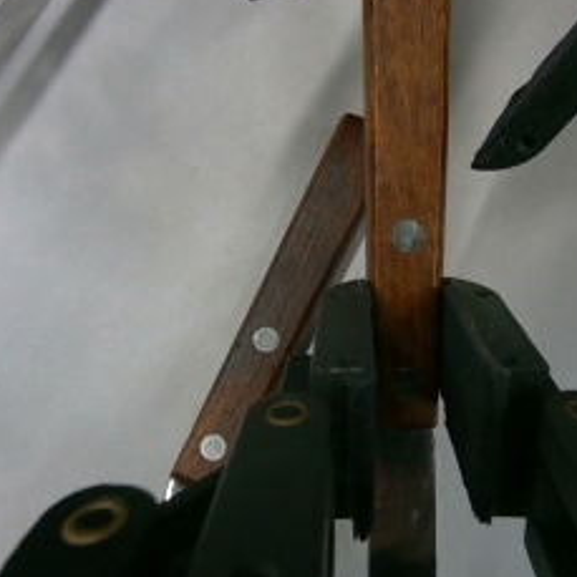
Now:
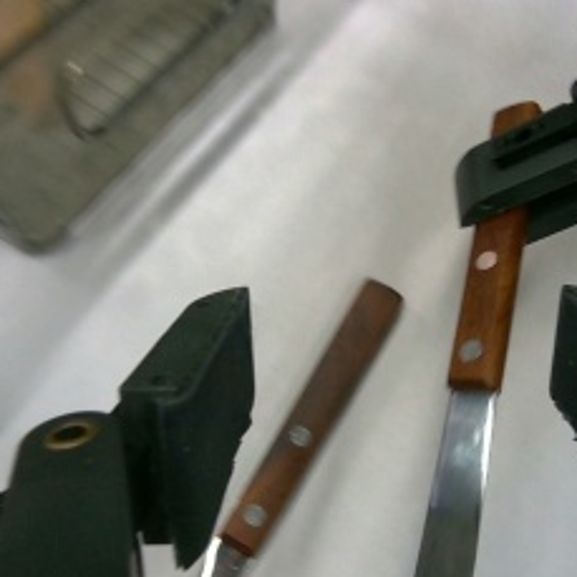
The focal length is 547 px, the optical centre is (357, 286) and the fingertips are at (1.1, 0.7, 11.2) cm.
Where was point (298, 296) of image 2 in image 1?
[256, 147]
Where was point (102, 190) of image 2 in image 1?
out of view
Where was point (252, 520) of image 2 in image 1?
[209, 453]
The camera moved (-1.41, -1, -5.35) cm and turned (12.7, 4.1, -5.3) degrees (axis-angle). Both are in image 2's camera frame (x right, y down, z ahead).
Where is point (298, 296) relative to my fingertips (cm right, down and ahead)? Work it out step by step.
Same point in image 1: (256, 147)
Lens distortion: small
With the camera's turn undone = (256, 147) rotated by (-12.7, -4.1, 5.3) degrees = (226, 260)
Parallax in x = 226 - 298 = -72 px
Pixels from centre = 226 - 357 = -131 px
Depth = (focal length * move right - pixels from centre * move ahead) / parallax = (547 * (-1.41) - (-131) * (-5.35)) / (-72) = (-771.27 - 700.85) / (-72) = -1472.12 / (-72) = 20.4 cm
Right of the camera = (x - centre x) * depth / focal length = (298 - 357) * 20.4 / 547 = -2.2 cm
Down from the camera = (y - centre y) * depth / focal length = (296 - 286) * 20.4 / 547 = 0.4 cm
Offset = (right, down, depth) - fingertips = (-2.2, 0.4, 20.4) - (1.1, 0.7, 11.2) = (-3.3, -0.3, 9.2) cm
Between the fingers? no
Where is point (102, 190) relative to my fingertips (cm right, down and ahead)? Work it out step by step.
Same point in image 1: out of view, so can't triangulate
Estimated depth ~ 19.5 cm
Right of the camera = (x - centre x) * depth / focal length = (102 - 357) * 19.5 / 547 = -9.1 cm
Down from the camera = (y - centre y) * depth / focal length = (190 - 286) * 19.5 / 547 = -3.4 cm
Offset = (right, down, depth) - fingertips = (-9.1, -3.4, 19.5) - (1.1, 0.7, 11.2) = (-10.2, -4.1, 8.3) cm
Between the fingers? no
